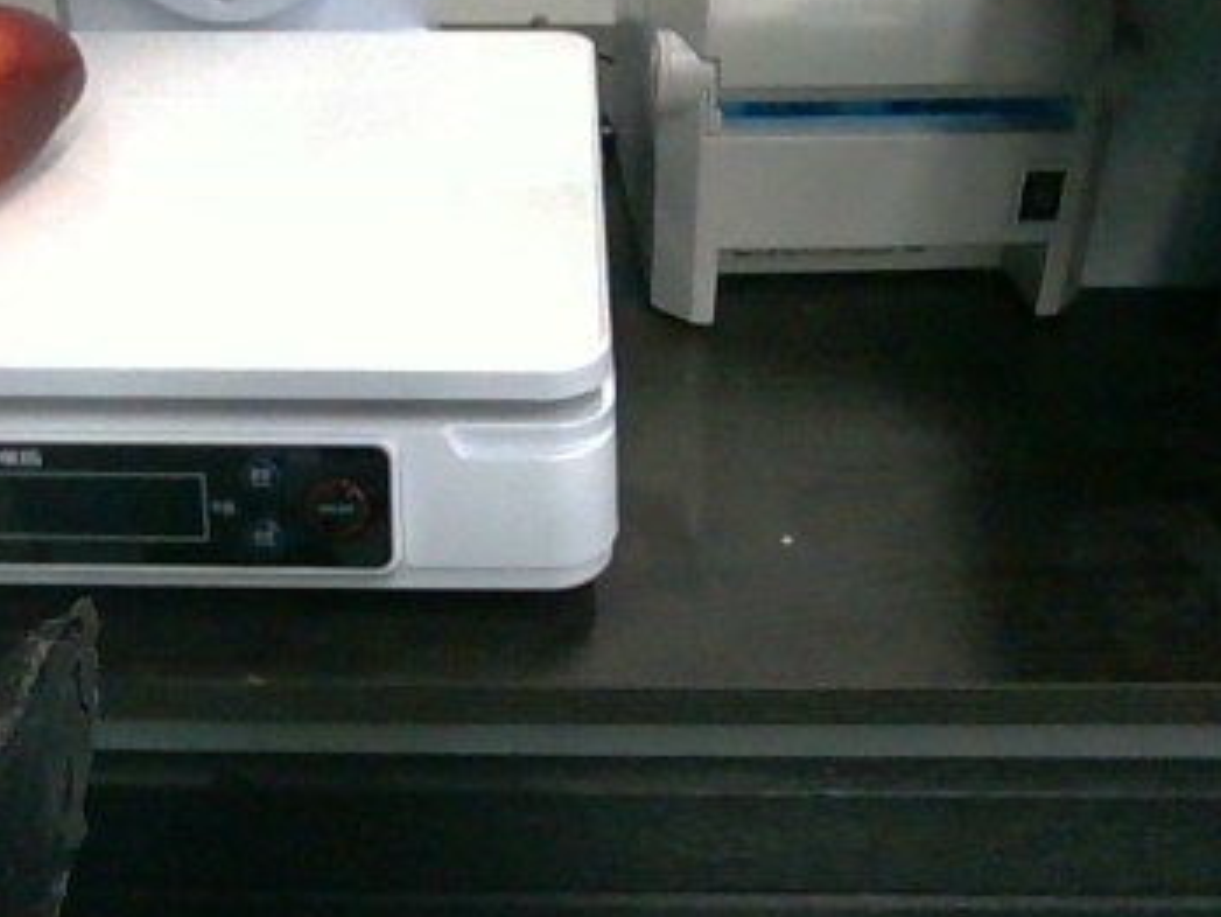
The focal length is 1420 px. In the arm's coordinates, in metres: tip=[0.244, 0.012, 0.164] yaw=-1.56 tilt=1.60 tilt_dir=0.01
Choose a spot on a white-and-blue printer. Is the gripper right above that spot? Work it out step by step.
White-and-blue printer: pixel (869, 43)
Where the gripper would land: below the image
Error right in the image ~ 0.108 m
Error up in the image ~ 0.427 m
Image right, in the arm's axes = (cos(yaw), sin(yaw)) = (cos(-1.56), sin(-1.56)) = (0.011, -1.000)
Image up, in the arm's axes = (-sin(yaw), cos(yaw)) = (1.000, 0.011)
Move = error right * image right + error up * image up = 0.108 * (0.011, -1.000) + 0.427 * (1.000, 0.011) = (0.428, -0.103) m
Goal = tip + move = (0.244, 0.012) + (0.428, -0.103) = (0.672, -0.091) m
Distance to move = sqrt(0.428**2 + (-0.103)**2) = 0.440 m
Lined up (within 0.02 m)? 0.440 >= 0.02, so no
